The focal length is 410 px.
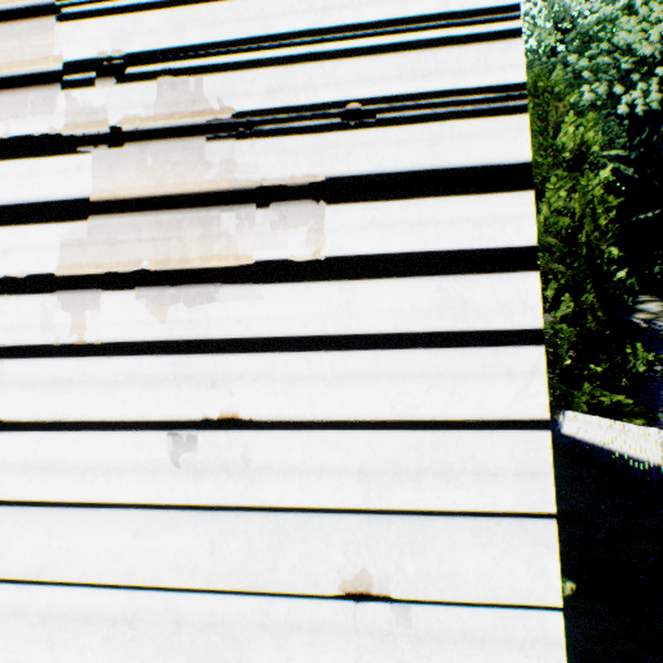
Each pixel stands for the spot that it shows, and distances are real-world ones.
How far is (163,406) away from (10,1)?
5.02 ft

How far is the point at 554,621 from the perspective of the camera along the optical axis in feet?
3.40

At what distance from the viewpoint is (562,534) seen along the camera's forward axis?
7.52 meters

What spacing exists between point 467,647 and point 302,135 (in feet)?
4.90

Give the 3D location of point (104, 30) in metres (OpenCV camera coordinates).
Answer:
(-0.76, -1.01, 1.38)

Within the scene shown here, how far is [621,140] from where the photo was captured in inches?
1136

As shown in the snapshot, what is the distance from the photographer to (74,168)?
4.41 feet

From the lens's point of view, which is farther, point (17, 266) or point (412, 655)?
point (17, 266)

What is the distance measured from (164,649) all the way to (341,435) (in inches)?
31.0

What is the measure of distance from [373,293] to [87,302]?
35.2 inches

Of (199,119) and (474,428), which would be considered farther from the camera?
(199,119)

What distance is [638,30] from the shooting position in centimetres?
1153

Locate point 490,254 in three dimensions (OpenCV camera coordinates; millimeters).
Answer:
(446, -216, 1148)

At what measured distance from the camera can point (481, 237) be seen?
3.79ft

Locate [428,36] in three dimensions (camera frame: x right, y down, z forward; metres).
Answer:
(0.29, -0.88, 1.23)

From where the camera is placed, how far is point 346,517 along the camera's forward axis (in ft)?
3.69

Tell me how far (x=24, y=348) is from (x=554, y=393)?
17.3 m

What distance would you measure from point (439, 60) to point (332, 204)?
1.74 feet

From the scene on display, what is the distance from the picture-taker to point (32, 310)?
4.30ft

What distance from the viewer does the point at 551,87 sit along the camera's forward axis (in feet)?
53.0

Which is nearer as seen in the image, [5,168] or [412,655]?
[412,655]

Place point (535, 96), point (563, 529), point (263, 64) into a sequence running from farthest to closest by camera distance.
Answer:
point (535, 96) → point (563, 529) → point (263, 64)

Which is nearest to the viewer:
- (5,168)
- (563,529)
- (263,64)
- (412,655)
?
(412,655)
